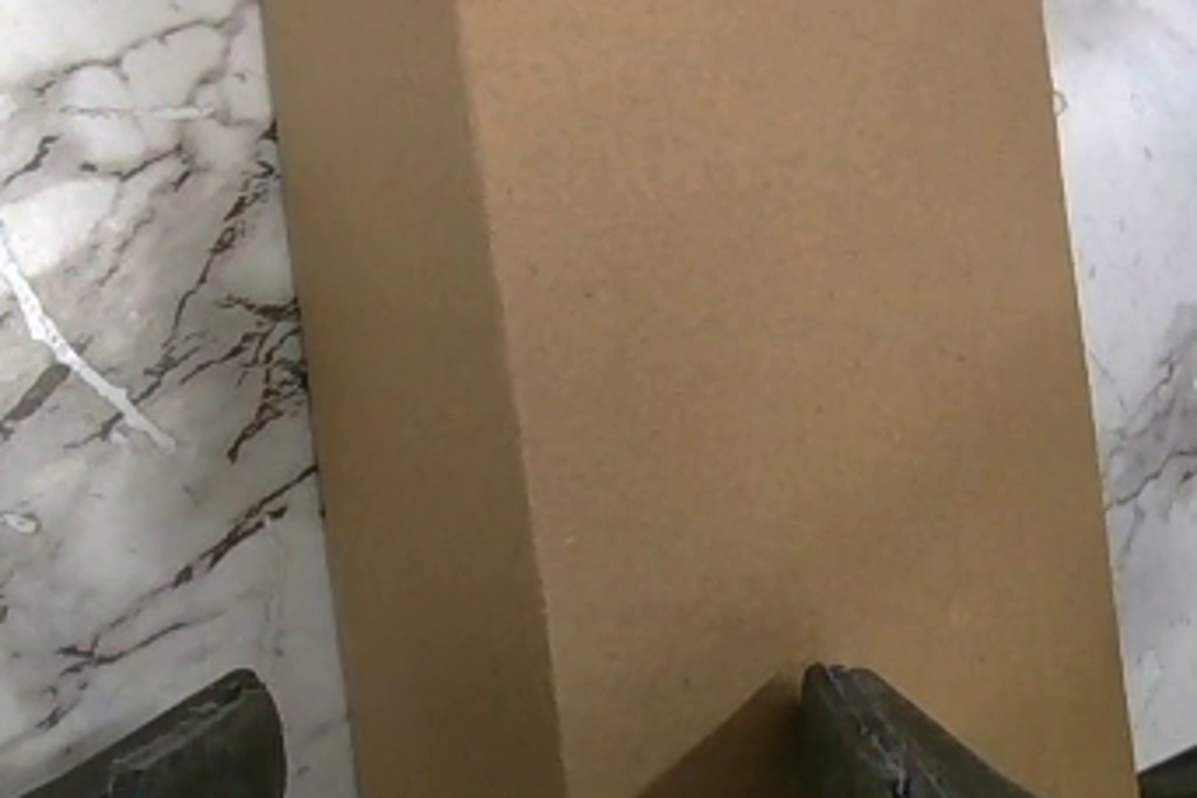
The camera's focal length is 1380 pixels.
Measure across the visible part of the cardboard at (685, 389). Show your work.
Actual size ≈ 9.8 cm
Edges: (319, 435), (1080, 340)
Size in pixels = √((1080 - 319)² + (435 - 340)²) = 767 px
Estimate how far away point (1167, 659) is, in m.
0.281
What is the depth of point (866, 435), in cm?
15.7
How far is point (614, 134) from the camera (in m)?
0.140
